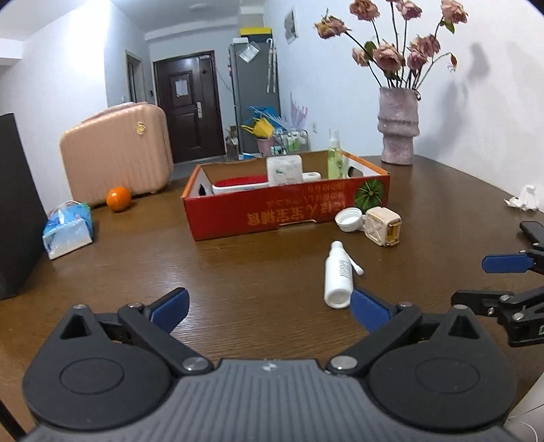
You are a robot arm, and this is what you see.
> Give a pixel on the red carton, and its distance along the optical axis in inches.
(285, 213), 14.6 inches
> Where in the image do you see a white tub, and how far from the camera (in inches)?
(285, 170), 17.3 inches
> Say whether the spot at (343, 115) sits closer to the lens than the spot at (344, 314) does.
no
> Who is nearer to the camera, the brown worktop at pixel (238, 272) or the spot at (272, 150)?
the brown worktop at pixel (238, 272)
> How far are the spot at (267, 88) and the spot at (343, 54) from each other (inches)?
69.1 inches
